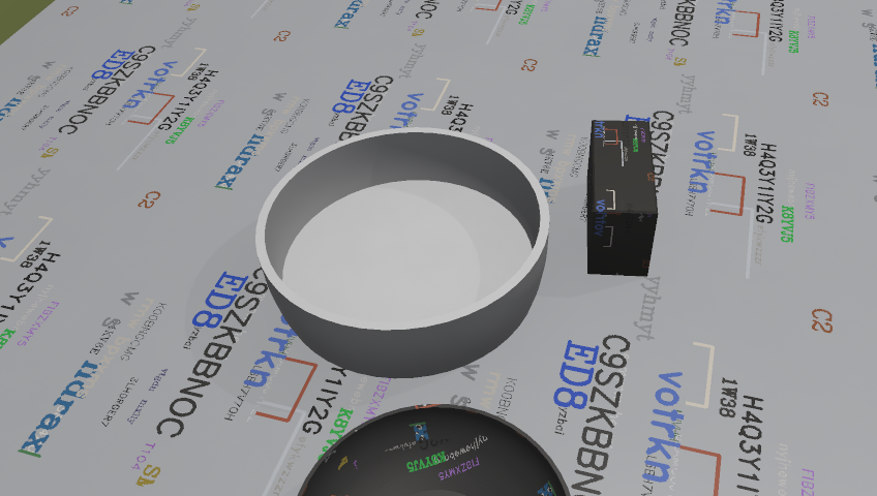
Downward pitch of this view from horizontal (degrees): 45
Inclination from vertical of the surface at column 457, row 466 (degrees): 60
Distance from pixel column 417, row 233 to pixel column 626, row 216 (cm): 10.2
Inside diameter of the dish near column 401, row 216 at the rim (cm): 12.2
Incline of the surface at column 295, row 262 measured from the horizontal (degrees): 0
